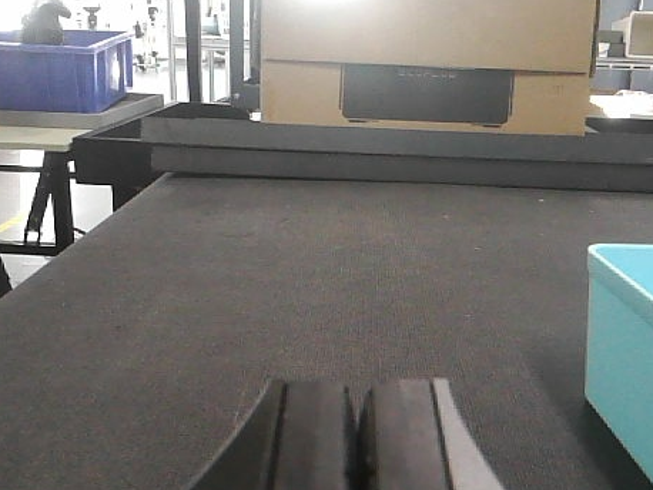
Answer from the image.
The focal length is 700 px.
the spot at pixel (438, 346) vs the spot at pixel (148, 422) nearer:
spot at pixel (148, 422)
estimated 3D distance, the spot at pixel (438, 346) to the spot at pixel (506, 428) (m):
0.106
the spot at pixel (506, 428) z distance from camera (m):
0.418
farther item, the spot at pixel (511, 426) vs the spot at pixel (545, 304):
spot at pixel (545, 304)
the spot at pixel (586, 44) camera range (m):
0.928
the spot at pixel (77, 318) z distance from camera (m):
0.554
